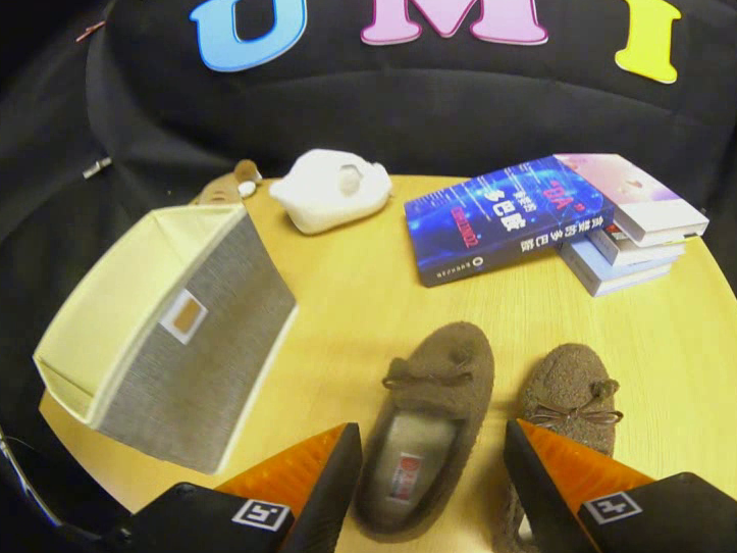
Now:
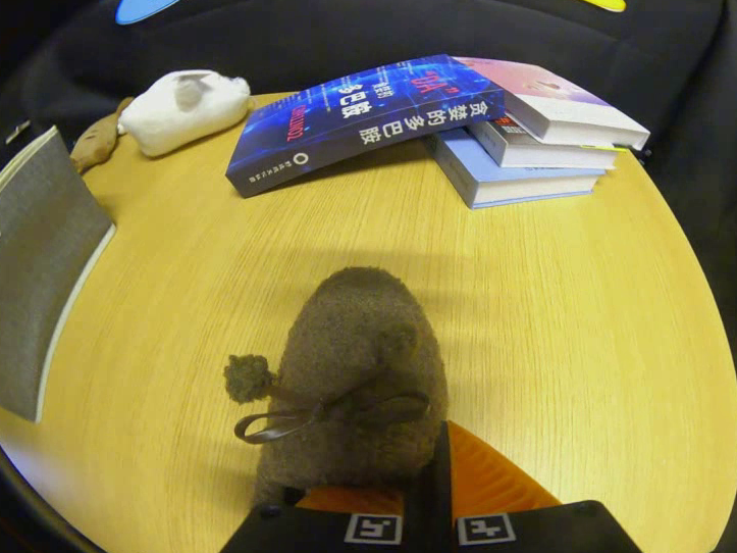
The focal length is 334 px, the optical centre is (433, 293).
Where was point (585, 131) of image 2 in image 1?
[667, 232]
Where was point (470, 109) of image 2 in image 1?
[592, 222]
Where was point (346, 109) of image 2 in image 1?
[504, 221]
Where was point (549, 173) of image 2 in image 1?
[643, 266]
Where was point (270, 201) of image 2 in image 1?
[452, 291]
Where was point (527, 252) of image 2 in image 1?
[633, 326]
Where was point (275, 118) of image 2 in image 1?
[438, 218]
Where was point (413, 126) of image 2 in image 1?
[555, 237]
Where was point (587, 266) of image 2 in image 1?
[670, 333]
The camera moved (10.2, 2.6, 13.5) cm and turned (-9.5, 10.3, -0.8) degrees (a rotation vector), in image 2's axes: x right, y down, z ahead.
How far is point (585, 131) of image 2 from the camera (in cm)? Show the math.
Same point in image 1: (667, 232)
Lens distortion: too large to triangulate
Depth by eye ≈ 26.3 cm
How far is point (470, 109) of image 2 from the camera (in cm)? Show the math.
Same point in image 1: (592, 222)
Lens distortion: too large to triangulate
Depth by eye ≈ 26.1 cm
